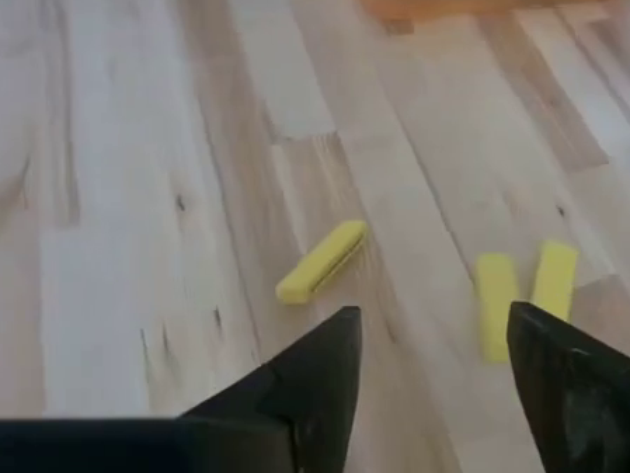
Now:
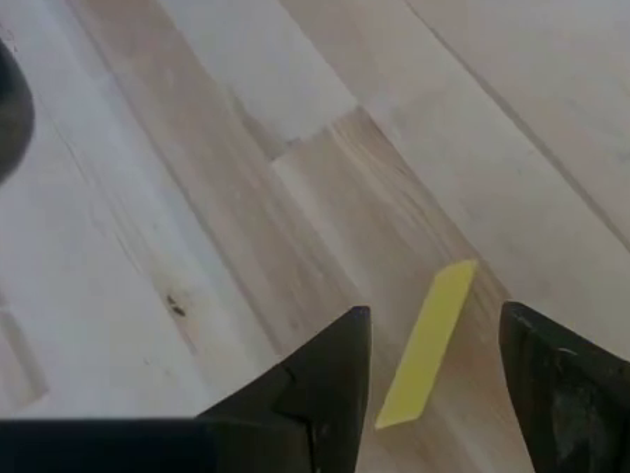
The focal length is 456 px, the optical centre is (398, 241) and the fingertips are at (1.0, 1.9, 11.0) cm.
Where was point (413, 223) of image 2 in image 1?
[340, 201]
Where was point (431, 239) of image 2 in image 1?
[347, 212]
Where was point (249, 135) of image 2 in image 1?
[263, 127]
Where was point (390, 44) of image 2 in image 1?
[367, 105]
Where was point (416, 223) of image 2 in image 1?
[341, 202]
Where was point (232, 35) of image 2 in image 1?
[274, 69]
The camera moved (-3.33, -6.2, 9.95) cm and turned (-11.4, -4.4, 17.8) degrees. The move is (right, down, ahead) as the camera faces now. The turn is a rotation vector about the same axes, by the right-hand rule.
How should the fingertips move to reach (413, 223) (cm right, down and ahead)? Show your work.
Match in image 1: (340, 201)
Lens distortion: small
With the camera's turn undone = (340, 201) rotated by (11.4, 4.4, -17.8) degrees = (350, 124)
Shift in y = 124 - 223 = -99 px
Pixels from centre = 124 - 241 = -117 px
Depth = (focal length × move down - pixels from centre × move ahead) / shift = (456 × (-6.2) - (-117) × 9.95) / (-99) = (-2827.2 - (-1164.15)) / (-99) = -1663.05 / (-99) = 16.8 cm
Right of the camera = (x - centre x) × depth / focal length = (413 - 398) × 16.8 / 456 = 0.6 cm
Down from the camera = (y - centre y) × depth / focal length = (223 - 241) × 16.8 / 456 = -0.7 cm
From the fingertips = (right, down, depth) - fingertips = (0.6, -0.7, 16.8) - (1.0, 1.9, 11.0) = (-0.4, -2.6, 5.8) cm
Between the fingers? no
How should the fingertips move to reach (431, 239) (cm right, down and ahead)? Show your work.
Match in image 1: (347, 212)
Lens distortion: small
With the camera's turn undone = (347, 212) rotated by (11.4, 4.4, -17.8) degrees = (360, 133)
Shift in y = 133 - 239 = -106 px
Pixels from centre = 133 - 241 = -108 px
Depth = (focal length × move down - pixels from centre × move ahead) / shift = (456 × (-6.2) - (-108) × 9.95) / (-106) = (-2827.2 - (-1074.6)) / (-106) = -1752.6 / (-106) = 16.5 cm
Right of the camera = (x - centre x) × depth / focal length = (431 - 398) × 16.5 / 456 = 1.2 cm
Down from the camera = (y - centre y) × depth / focal length = (239 - 241) × 16.5 / 456 = -0.1 cm
From the fingertips = (right, down, depth) - fingertips = (1.2, -0.1, 16.5) - (1.0, 1.9, 11.0) = (0.2, -2.0, 5.5) cm
Between the fingers? no
